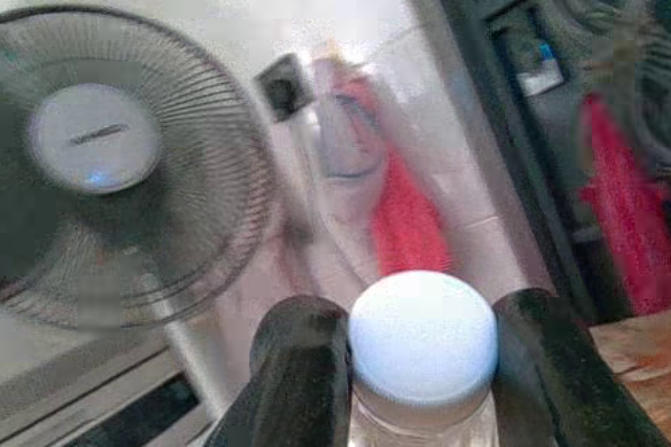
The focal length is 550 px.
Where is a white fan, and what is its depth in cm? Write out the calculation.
Position in the image: (98, 177)
Endpoints: (68, 327), (132, 16)
Apparent span = sqrt((132 - 68)^2 + (327 - 16)^2) = 318 px
Actual span: about 33.0 cm
Depth = focal length * actual span / apparent span = 550 * 33.0 / 318 = 57.1 cm
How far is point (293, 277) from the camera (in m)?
0.991
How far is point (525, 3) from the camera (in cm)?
81.2
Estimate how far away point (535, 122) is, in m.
0.853
